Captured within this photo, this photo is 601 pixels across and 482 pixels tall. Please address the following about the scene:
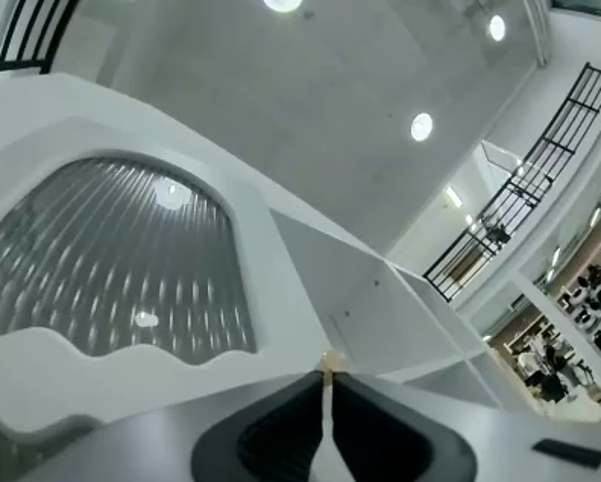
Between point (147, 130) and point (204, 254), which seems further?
point (147, 130)

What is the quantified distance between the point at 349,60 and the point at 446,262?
15.630 ft

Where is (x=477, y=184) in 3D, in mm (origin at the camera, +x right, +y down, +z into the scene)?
(5074, -1749, 5537)

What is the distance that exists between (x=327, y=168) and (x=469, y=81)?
14.076 ft

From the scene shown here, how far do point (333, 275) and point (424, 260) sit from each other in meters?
7.396

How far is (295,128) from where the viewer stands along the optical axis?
14.585 feet

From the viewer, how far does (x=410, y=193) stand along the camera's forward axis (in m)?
5.817

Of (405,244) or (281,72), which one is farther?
(405,244)

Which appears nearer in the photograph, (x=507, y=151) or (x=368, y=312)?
(x=368, y=312)

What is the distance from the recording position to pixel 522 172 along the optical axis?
143.28 inches

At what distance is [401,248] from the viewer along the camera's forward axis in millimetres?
6251

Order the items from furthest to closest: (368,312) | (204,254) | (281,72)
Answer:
(281,72)
(368,312)
(204,254)

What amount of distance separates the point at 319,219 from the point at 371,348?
121.0 cm

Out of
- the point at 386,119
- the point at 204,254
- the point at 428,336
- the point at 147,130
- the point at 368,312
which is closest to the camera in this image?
the point at 204,254

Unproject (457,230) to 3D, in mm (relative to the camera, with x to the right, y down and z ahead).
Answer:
(4998, -423, 6403)

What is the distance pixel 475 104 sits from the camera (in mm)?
4506

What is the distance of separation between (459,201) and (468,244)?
7.036 feet

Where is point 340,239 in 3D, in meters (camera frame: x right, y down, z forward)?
(0.089, -0.004, 0.503)

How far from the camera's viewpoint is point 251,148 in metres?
4.474

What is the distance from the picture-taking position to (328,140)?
4.738 meters

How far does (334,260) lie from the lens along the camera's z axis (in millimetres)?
528

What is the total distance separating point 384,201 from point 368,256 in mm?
5822

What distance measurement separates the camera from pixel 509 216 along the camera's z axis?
12.415 ft
